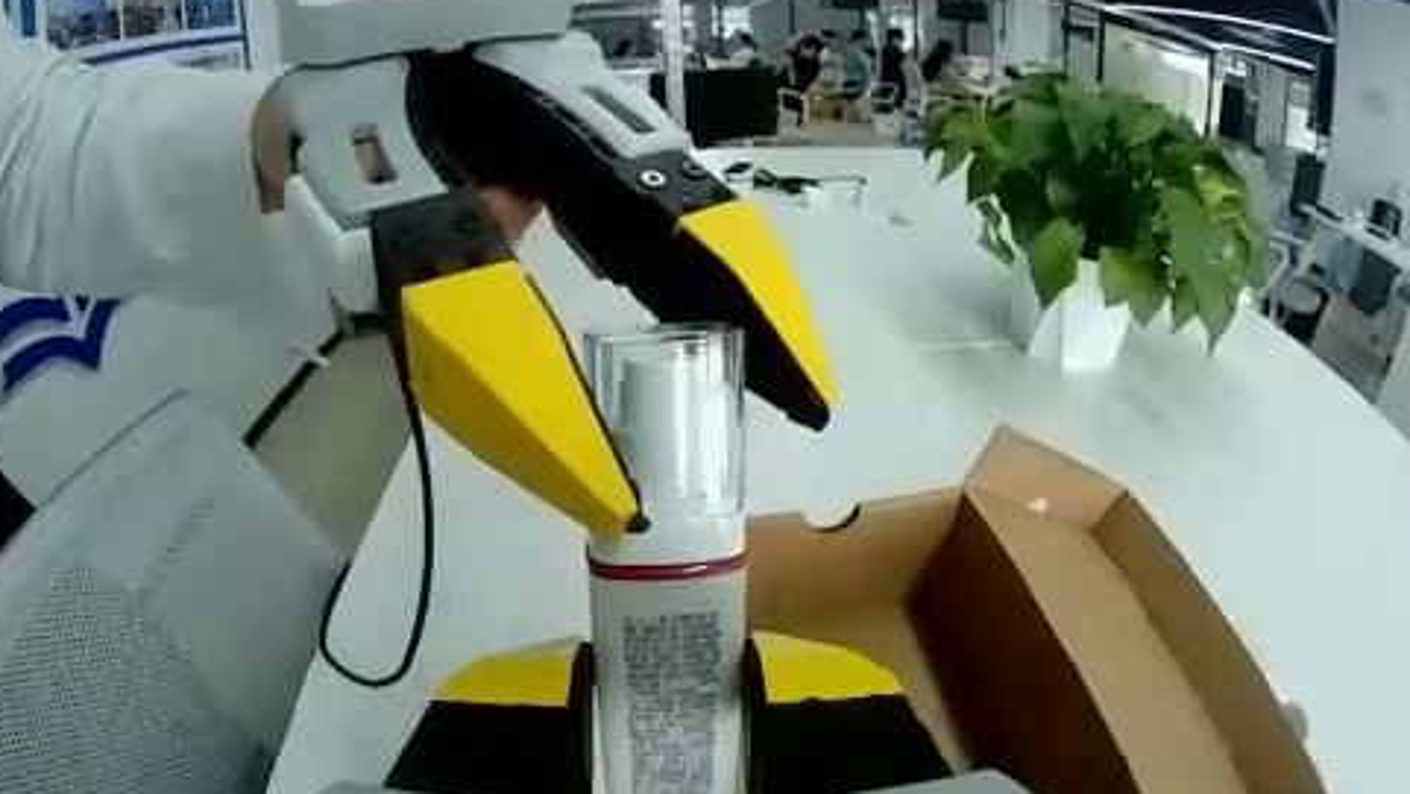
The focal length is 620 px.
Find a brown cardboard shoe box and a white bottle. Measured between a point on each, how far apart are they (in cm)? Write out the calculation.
Brown cardboard shoe box: at (1053, 643), depth: about 20.8 cm
White bottle: at (669, 382), depth: about 10.4 cm
Gap across the image: about 20.2 cm
Depth gap = 20.8 - 10.4 = 10.4 cm
Straight-line distance = sqrt(gap across the image^2 + depth gap^2) = sqrt(20.2^2 + 10.4^2) = 22.7 cm
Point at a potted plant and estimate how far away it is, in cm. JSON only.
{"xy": [1112, 206], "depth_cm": 41.9}
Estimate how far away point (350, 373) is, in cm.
224.1
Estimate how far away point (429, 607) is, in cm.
35.0
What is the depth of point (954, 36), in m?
5.45
